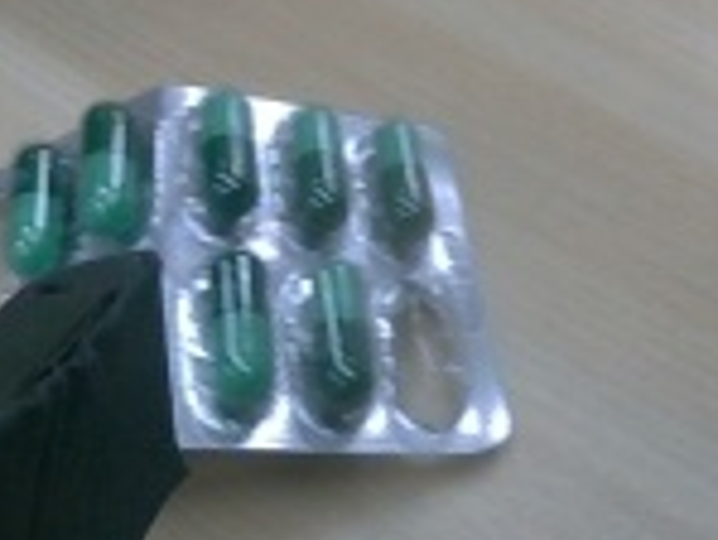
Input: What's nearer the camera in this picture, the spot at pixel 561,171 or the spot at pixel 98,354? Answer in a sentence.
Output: Between the spot at pixel 561,171 and the spot at pixel 98,354, the one that comes first in depth is the spot at pixel 98,354.
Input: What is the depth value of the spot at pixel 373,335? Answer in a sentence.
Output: The depth of the spot at pixel 373,335 is 0.136 m.
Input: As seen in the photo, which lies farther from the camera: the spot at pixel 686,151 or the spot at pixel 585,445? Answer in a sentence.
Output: Of the spot at pixel 686,151 and the spot at pixel 585,445, the one sitting further away is the spot at pixel 686,151.
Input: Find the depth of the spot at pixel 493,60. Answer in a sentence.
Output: The camera depth at the spot at pixel 493,60 is 0.174 m.
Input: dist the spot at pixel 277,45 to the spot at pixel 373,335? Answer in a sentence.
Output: Measured in 3D, the distance from the spot at pixel 277,45 to the spot at pixel 373,335 is 0.065 m.
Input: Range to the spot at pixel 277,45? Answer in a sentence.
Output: From the lens, the spot at pixel 277,45 is about 0.179 m away.
